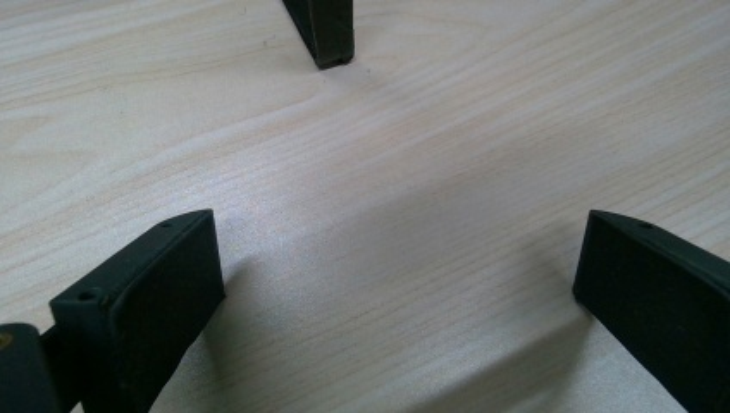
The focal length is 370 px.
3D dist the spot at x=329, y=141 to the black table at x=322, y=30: 4cm
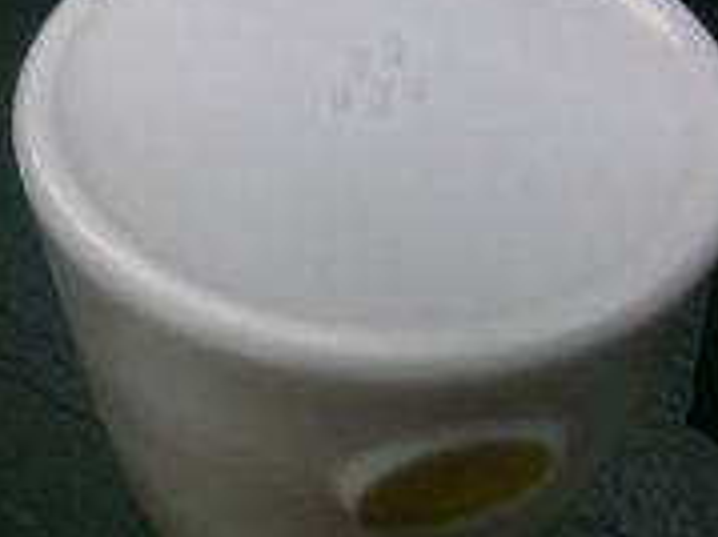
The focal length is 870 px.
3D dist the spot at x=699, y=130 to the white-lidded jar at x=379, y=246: 3cm
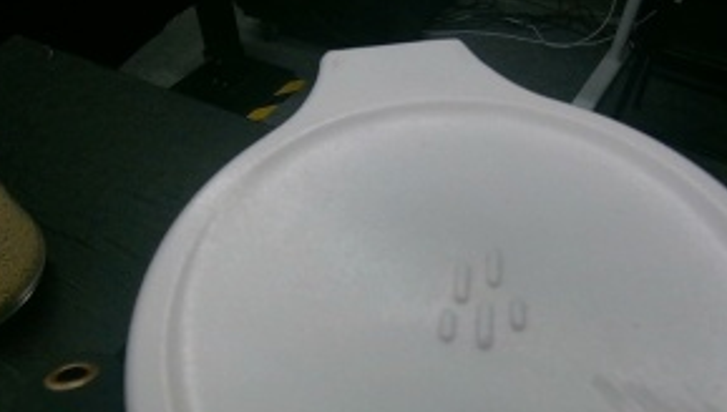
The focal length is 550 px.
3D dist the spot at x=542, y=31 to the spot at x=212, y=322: 265cm
